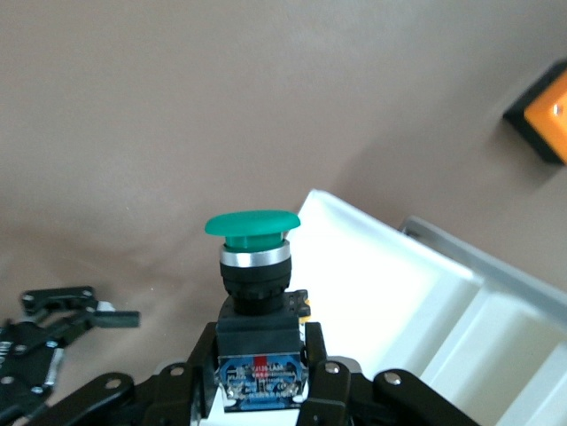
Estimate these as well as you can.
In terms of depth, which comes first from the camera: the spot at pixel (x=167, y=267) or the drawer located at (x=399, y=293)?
The drawer located at (x=399, y=293)
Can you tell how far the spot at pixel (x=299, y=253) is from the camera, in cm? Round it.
Approx. 35 centimetres
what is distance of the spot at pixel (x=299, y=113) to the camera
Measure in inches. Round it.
Approx. 14 inches
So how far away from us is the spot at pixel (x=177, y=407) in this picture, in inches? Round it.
Approx. 4 inches
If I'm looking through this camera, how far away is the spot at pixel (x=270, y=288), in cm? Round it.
Approx. 13 centimetres
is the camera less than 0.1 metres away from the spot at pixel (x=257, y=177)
No
